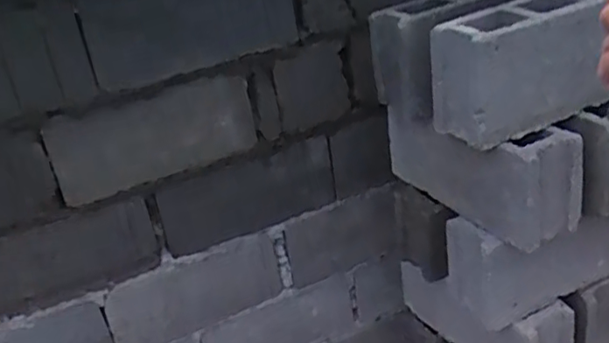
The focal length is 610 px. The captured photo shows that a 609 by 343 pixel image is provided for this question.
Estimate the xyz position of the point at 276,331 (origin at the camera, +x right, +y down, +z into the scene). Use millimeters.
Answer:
(-71, 401, 1520)

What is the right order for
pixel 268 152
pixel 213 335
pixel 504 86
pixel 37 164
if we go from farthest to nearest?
pixel 213 335 > pixel 268 152 > pixel 37 164 > pixel 504 86

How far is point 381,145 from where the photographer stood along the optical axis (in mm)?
1413

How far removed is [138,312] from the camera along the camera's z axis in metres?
1.330

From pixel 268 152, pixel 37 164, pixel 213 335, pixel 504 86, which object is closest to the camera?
pixel 504 86

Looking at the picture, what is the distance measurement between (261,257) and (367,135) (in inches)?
14.68

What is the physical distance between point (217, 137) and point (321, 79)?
0.252 m

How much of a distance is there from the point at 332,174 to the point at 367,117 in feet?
0.509

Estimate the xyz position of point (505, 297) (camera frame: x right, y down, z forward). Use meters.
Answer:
(0.363, 0.229, 1.097)

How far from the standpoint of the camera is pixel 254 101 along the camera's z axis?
1235 millimetres

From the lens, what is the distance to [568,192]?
3.305ft

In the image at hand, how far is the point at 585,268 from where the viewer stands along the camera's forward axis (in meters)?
1.158

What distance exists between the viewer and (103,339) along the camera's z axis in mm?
1314

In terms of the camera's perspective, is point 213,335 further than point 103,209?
Yes

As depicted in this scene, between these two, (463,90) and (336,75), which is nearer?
(463,90)

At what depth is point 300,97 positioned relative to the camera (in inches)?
50.13

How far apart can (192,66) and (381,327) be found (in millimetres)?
910

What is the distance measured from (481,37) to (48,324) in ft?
3.281

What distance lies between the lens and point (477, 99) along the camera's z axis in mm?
947

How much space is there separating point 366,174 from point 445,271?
320mm

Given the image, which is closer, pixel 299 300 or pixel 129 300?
pixel 129 300

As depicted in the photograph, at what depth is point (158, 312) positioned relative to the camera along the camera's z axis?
135.4 cm

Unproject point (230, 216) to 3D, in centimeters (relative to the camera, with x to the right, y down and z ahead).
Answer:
(-15.5, 9.5, 127.2)
